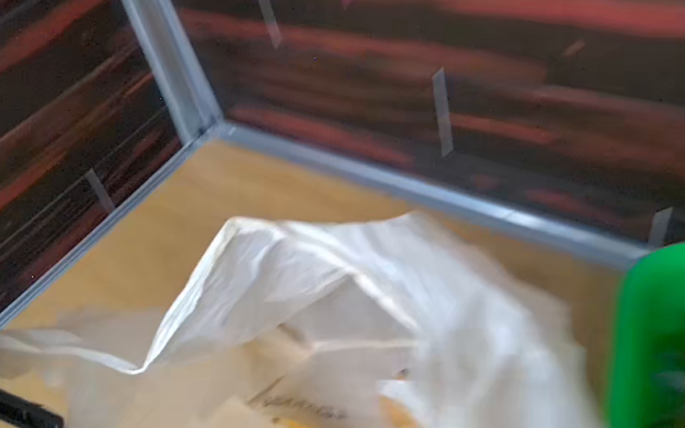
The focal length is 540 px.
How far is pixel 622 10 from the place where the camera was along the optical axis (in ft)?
1.443

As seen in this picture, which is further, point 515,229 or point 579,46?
point 515,229

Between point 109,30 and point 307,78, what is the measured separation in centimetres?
31.6

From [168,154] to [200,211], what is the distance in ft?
0.732

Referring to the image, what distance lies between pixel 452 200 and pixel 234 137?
37.5cm

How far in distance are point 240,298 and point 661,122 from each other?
0.398 metres

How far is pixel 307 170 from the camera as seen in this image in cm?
77.1

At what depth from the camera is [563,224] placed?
0.603 metres

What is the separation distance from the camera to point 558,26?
47.7cm

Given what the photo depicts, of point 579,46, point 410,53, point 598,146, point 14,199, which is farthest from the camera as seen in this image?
point 14,199

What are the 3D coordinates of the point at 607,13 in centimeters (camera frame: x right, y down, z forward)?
(20.3, -14.4, 44.8)

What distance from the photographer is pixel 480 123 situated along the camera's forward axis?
58.9cm

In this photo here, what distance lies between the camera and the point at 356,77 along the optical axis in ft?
2.159

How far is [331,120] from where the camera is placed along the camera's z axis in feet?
2.412

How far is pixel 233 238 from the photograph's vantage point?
9.78 inches

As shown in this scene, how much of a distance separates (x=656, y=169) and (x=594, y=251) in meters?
0.101

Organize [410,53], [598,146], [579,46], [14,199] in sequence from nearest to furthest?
[579,46] → [598,146] → [410,53] → [14,199]

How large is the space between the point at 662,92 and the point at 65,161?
737 millimetres

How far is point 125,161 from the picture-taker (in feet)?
2.818

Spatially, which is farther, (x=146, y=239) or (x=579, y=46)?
(x=146, y=239)

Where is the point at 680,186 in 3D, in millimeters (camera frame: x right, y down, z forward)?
(295, -21, 506)

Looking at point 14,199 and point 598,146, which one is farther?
point 14,199

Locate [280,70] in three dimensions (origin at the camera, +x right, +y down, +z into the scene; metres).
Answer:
(-0.086, -0.179, 0.734)
